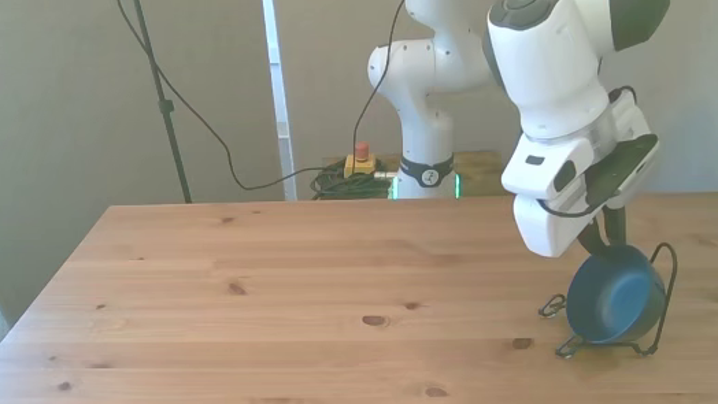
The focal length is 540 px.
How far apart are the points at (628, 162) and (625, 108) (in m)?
0.061
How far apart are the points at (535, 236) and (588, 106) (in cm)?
14.1
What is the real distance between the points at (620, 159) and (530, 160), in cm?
12.4
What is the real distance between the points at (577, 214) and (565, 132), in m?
0.105
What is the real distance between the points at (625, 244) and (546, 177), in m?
0.205
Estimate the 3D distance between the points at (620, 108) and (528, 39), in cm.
18.3
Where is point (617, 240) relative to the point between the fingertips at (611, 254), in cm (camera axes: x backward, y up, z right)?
0.3, 1.7, 0.5
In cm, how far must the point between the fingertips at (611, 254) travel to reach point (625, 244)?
2.0
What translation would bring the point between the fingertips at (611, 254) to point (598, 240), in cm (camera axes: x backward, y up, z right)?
4.1, 1.7, -3.6
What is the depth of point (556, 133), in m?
0.532
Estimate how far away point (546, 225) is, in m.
0.558
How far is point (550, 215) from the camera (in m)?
0.554
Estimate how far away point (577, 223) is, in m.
0.592
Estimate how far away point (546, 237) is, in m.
0.566
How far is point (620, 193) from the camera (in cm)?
63.1
